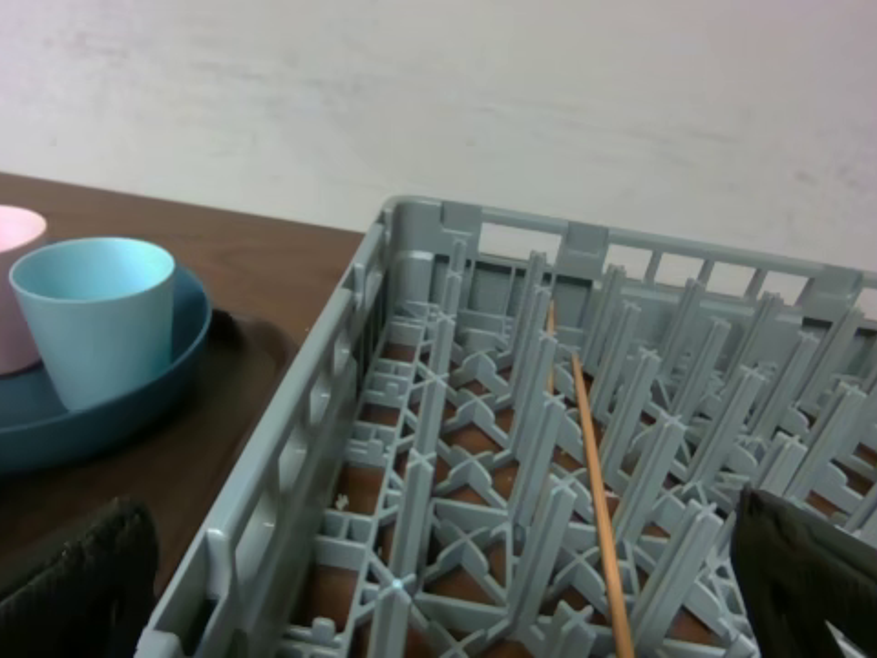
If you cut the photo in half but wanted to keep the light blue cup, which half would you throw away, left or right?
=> Right.
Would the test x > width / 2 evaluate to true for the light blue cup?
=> No.
